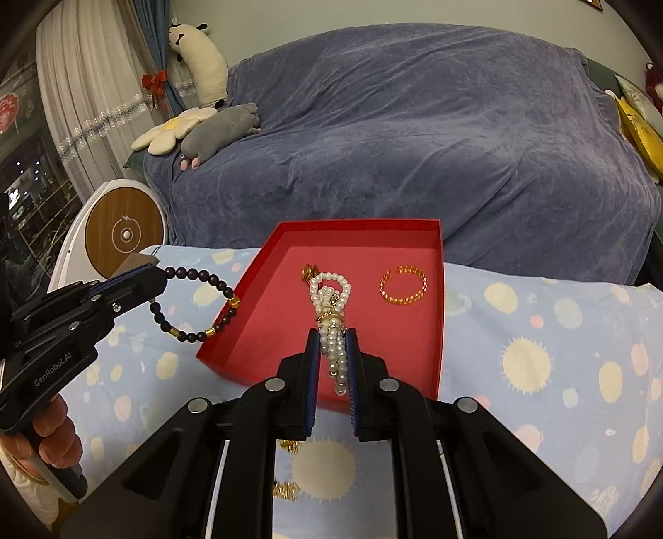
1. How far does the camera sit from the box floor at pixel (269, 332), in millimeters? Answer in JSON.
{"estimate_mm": 304}
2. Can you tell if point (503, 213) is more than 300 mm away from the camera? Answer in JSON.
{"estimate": true}
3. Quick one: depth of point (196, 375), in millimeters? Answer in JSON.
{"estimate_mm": 273}
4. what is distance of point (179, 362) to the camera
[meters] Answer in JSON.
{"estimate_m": 0.290}
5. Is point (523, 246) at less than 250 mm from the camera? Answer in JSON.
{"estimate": false}
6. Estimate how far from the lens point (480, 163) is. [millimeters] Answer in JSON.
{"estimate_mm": 561}
